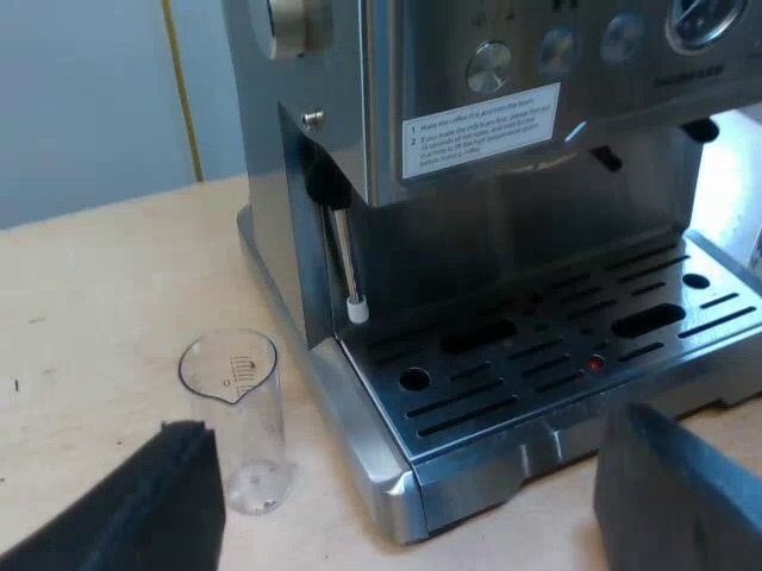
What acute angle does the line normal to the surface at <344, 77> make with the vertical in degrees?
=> 89 degrees
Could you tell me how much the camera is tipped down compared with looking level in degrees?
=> 40 degrees
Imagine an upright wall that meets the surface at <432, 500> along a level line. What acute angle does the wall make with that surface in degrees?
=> 14 degrees
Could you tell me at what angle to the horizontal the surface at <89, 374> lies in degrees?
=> 0 degrees
